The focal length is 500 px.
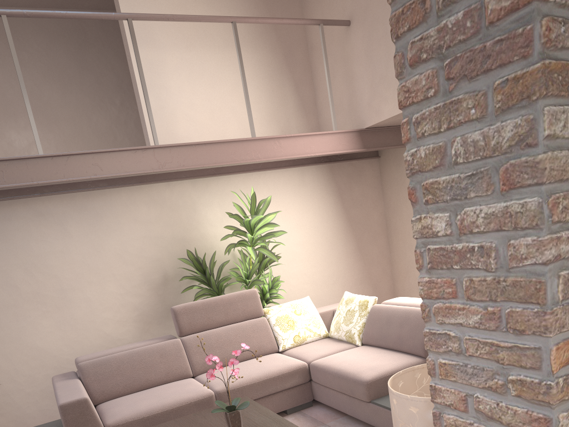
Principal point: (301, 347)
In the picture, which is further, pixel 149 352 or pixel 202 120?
pixel 202 120

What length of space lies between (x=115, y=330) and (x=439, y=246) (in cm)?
416

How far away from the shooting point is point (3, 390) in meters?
4.45

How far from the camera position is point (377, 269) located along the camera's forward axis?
6163mm

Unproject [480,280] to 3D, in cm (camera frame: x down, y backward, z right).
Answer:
(-16, -116, 41)

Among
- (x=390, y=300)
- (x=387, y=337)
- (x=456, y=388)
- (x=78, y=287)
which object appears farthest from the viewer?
(x=78, y=287)

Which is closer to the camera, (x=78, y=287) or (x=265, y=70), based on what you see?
(x=78, y=287)

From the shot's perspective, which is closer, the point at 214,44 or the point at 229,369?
the point at 229,369

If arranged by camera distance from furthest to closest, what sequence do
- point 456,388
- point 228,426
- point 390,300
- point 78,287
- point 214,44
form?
1. point 214,44
2. point 78,287
3. point 390,300
4. point 228,426
5. point 456,388

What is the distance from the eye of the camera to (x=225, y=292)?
5.29 metres

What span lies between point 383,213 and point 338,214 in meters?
0.64

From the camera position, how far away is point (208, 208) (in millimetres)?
5088

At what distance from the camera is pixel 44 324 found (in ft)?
14.9

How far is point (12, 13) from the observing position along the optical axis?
354 centimetres

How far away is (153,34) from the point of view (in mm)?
4725

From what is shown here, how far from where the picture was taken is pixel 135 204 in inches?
187

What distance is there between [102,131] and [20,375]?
11.0ft

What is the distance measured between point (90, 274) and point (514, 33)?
173 inches

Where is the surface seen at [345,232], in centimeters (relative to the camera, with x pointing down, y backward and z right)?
(-135, -588, 52)

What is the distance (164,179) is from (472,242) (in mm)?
4285

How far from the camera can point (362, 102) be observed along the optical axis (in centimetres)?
491

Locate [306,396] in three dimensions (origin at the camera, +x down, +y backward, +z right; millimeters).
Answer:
(387, -4016, 39)

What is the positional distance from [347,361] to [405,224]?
8.99ft
